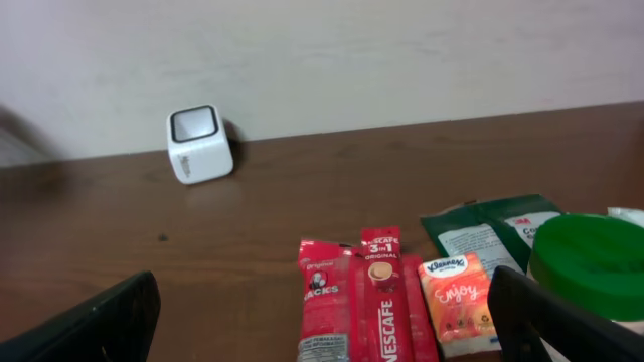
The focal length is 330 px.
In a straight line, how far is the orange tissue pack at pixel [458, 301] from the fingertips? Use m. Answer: 0.188
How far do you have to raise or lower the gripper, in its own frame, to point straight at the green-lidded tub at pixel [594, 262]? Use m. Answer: 0.053 down
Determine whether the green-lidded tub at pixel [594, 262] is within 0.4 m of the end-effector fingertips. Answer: Yes
